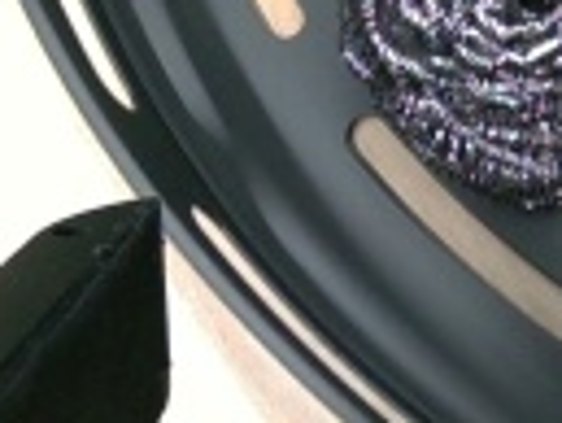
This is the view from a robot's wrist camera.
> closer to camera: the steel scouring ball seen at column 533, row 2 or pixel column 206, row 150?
The steel scouring ball seen at column 533, row 2.
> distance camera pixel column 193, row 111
18.3 cm.
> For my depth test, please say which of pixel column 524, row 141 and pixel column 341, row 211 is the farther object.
Pixel column 341, row 211.
